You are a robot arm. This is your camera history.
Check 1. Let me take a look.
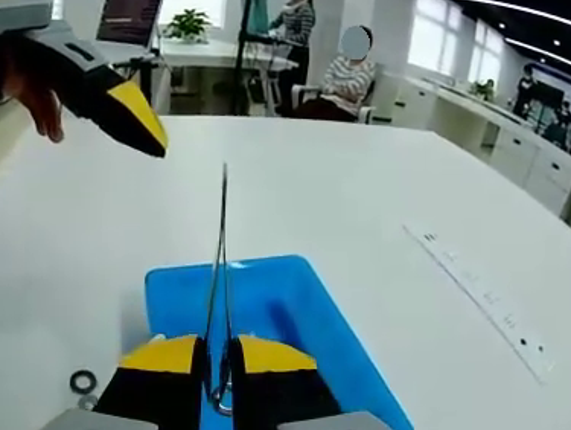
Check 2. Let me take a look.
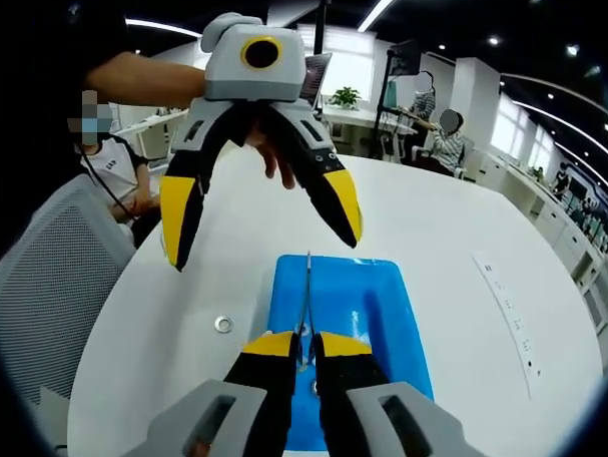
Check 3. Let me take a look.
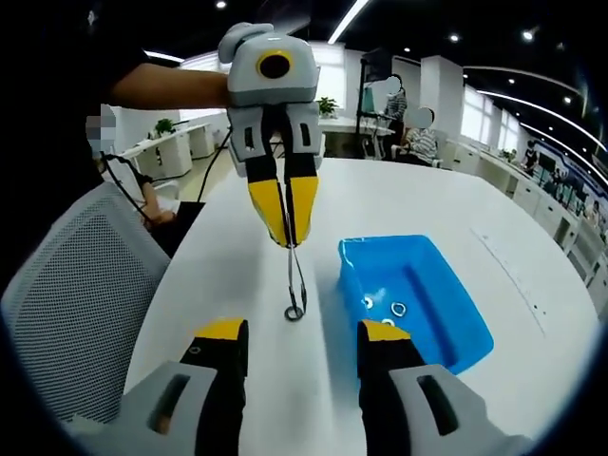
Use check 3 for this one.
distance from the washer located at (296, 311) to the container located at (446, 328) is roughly 17.1 centimeters
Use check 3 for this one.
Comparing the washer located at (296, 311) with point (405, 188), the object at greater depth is point (405, 188).
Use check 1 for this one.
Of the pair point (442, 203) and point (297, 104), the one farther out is point (297, 104).
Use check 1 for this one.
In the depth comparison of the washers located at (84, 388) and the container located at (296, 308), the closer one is the washers.
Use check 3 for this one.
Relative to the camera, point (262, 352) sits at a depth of 16.2 centimeters.
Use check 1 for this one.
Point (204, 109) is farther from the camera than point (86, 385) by 272.6 centimeters.
